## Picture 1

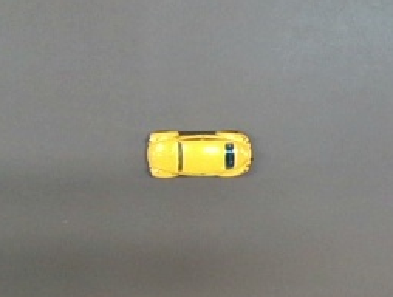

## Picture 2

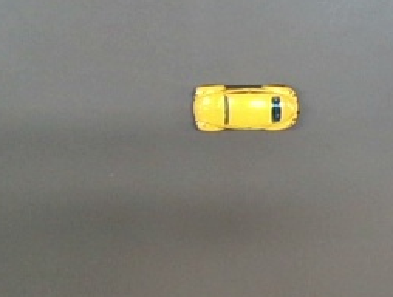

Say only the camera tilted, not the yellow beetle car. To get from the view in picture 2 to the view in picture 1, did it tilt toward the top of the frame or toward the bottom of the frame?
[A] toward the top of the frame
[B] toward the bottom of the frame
[A]
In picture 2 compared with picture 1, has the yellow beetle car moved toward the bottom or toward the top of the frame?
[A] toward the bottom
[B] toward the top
[B]
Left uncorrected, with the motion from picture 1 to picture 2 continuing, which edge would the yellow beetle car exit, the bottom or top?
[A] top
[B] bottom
[A]
